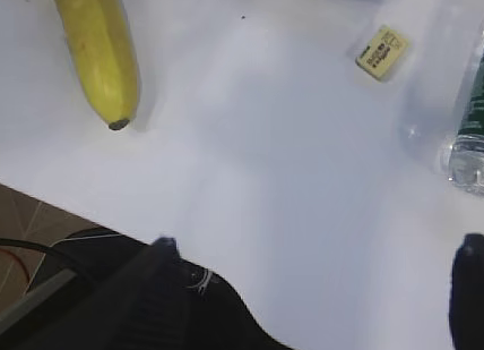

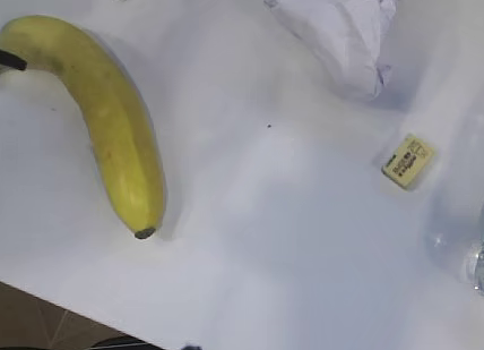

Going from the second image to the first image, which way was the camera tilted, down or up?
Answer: Down
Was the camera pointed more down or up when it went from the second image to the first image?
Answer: Down
